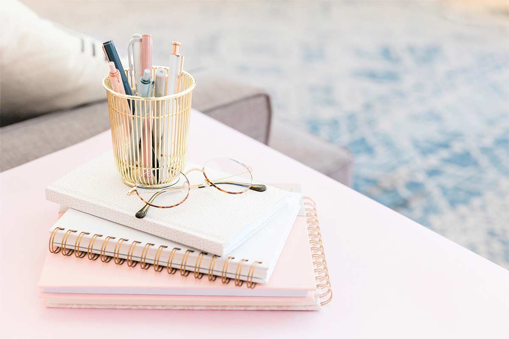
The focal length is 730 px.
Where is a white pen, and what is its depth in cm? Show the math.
Location: (171, 108)
Edges: (162, 181), (177, 41)
Span in the image = sqrt((177 - 162)^2 + (181 - 41)^2) = 141 px
True span ≈ 11.6 cm
Depth = focal length * true span / span in the image = 730 * 11.6 / 141 = 60.1 cm
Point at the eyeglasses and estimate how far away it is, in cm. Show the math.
Location: (181, 185)
Edges: (127, 194), (251, 173)
Span in the image = sqrt((251 - 127)^2 + (194 - 173)^2) = 126 px
True span ≈ 10.8 cm
Depth = focal length * true span / span in the image = 730 * 10.8 / 126 = 62.6 cm
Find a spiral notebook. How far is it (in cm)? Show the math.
Location: (194, 292)
Edges: (41, 290), (326, 271)
Span in the image = sqrt((326 - 41)^2 + (290 - 271)^2) = 286 px
True span ≈ 22.0 cm
Depth = focal length * true span / span in the image = 730 * 22.0 / 286 = 56.2 cm
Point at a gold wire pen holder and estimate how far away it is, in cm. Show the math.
Location: (150, 132)
Edges: (144, 186), (158, 66)
Span in the image = sqrt((158 - 144)^2 + (186 - 66)^2) = 121 px
True span ≈ 10.1 cm
Depth = focal length * true span / span in the image = 730 * 10.1 / 121 = 60.9 cm
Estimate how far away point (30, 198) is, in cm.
68.5
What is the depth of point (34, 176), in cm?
72.2
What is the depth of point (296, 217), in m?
0.637
